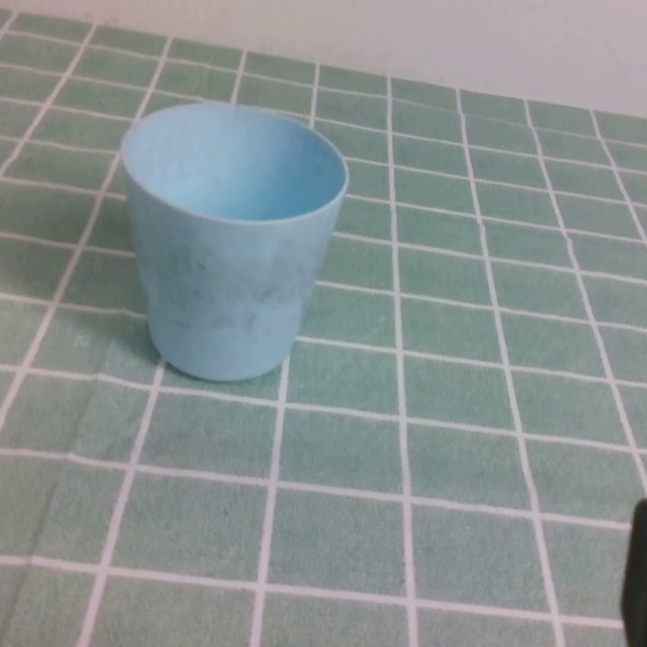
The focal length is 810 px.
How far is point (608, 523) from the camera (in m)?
0.315
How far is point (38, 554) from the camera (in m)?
0.261
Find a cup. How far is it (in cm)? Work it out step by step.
Pixel: (235, 188)
Edge pixels: (226, 104), (264, 373)
Span in the image = √((264 − 226)² + (373 − 104)²) = 272 px
Real span ≈ 10.7 cm
Distance from the camera = focal length × real span ÷ span in the image = 810 × 10.7 ÷ 272 = 31.9 cm
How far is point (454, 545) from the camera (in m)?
0.294
